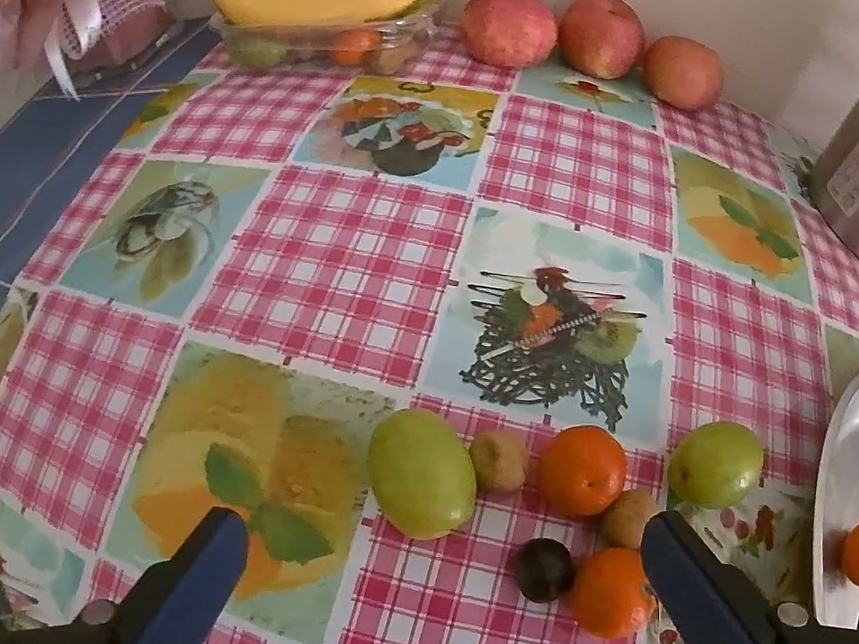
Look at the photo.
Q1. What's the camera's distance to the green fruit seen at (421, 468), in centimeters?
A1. 16.6 cm.

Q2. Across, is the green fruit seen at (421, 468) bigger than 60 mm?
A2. Nope.

